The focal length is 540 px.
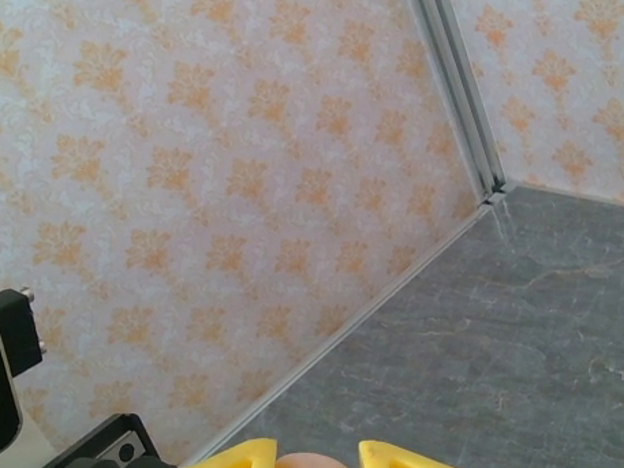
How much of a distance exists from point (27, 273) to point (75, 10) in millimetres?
269

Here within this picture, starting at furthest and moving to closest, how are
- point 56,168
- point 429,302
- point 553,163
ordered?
point 553,163, point 429,302, point 56,168

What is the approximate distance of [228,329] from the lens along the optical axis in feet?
2.270

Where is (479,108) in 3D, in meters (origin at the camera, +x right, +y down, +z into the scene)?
(0.242, -0.180, 0.775)

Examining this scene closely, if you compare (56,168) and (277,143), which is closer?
(56,168)

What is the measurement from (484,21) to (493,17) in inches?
0.70

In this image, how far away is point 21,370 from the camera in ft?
0.492

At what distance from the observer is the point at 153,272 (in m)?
0.628

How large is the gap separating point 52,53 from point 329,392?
45.9 cm

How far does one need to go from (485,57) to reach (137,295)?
1.779 feet

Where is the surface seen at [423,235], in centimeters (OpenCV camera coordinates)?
(17.2, 0.3, 82.0)

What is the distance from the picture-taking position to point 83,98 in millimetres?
553

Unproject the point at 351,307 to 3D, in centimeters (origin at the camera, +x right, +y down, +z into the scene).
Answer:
(5.9, 10.9, 78.3)

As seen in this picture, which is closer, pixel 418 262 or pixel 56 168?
pixel 56 168

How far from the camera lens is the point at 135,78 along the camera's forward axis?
1.881ft

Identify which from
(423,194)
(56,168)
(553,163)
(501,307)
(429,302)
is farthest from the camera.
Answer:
(423,194)

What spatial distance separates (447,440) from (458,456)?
0.022 m

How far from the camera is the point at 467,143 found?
808mm

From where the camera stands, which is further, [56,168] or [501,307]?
[501,307]

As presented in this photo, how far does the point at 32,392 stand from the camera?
23.10 inches

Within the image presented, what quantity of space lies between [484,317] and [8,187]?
1.702 feet

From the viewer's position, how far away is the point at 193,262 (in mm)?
649

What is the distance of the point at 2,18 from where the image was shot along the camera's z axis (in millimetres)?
506
